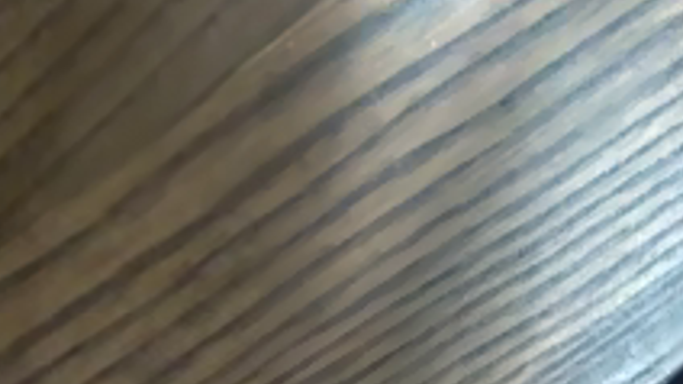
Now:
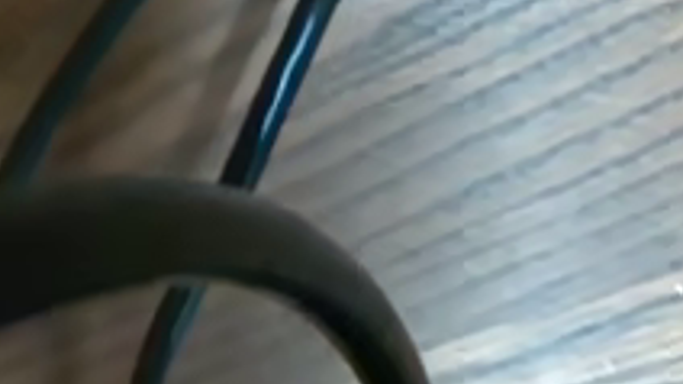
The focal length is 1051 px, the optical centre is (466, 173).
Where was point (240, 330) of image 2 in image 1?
[83, 45]
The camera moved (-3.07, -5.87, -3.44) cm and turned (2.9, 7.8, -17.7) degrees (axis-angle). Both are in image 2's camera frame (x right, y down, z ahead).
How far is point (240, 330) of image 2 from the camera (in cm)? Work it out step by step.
Same point in image 1: (83, 45)
Lens distortion: small
Corrected for the turn = (83, 45) rotated by (-2.9, -7.8, 17.7) degrees = (-29, -46)
Shift in y = -46 − 330 = -376 px
Pixels from centre = -46 − 173 = -219 px
Depth = (focal length × move down − pixels from centre × move ahead) ÷ shift = (1051 × (-5.87) − (-219) × (-3.44)) ÷ (-376) = (-6169.37 − 753.36) ÷ (-376) = -6922.73 ÷ (-376) = 18.4 cm
